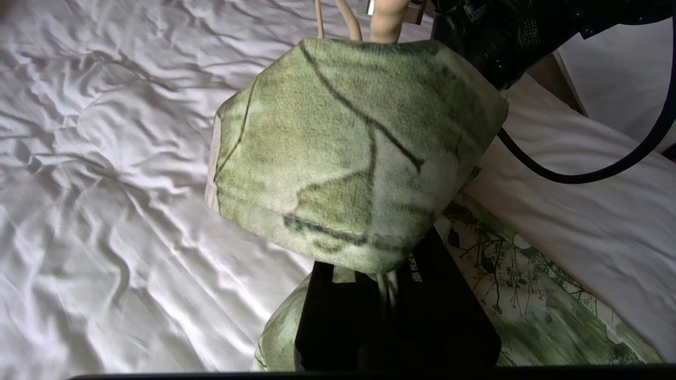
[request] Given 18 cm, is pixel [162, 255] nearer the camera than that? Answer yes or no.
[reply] No.
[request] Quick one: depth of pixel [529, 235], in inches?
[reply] 15.6 in.
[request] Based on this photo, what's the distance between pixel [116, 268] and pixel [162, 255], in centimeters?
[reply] 4.6 cm.
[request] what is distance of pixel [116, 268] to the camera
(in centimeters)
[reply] 34.8 cm.
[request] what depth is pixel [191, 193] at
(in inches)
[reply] 15.3 in.
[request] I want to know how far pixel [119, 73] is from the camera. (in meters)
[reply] 0.462 m.
